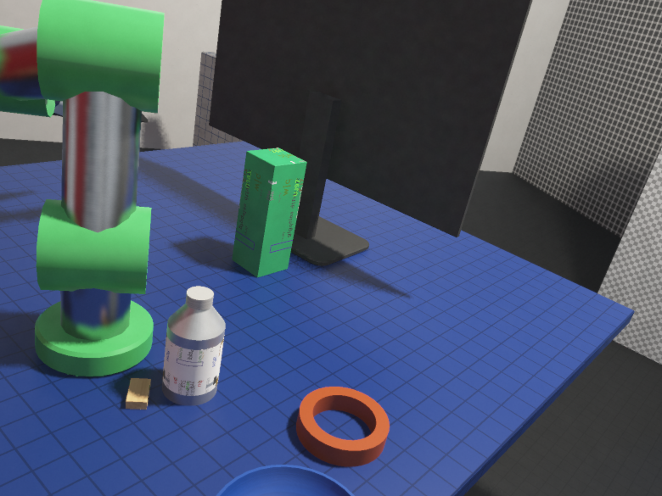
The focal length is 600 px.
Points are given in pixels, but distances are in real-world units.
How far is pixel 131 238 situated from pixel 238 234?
34.9 cm

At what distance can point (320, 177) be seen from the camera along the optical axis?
1.108 m

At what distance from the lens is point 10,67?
2.245 ft

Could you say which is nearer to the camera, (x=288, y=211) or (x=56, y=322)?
(x=56, y=322)

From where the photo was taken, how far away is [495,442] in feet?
2.457

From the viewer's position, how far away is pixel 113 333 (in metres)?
0.733

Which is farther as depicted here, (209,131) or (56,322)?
(209,131)

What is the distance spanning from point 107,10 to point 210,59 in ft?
6.748

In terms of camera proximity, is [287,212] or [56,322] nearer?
[56,322]

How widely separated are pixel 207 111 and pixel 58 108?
6.028 ft

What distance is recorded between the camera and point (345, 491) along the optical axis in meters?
0.588

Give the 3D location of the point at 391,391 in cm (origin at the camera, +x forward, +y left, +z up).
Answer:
(80.1, -8.1, -19.1)

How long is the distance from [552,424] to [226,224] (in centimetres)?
122.8

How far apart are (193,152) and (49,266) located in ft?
2.982

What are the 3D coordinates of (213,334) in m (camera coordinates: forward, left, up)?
(0.674, 0.132, -0.097)

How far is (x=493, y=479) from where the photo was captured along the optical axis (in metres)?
1.556

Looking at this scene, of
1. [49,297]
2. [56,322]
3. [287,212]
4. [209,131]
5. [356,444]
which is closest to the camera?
[356,444]

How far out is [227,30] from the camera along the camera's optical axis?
1.197 m

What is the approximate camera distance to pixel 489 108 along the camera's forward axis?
2.953ft

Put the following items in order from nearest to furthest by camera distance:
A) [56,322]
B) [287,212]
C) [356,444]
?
1. [356,444]
2. [56,322]
3. [287,212]

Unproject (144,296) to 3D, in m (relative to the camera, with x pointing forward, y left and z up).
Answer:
(0.893, 0.277, -0.072)

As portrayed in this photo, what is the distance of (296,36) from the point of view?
1.094 meters

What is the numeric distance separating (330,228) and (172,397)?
1.958 ft
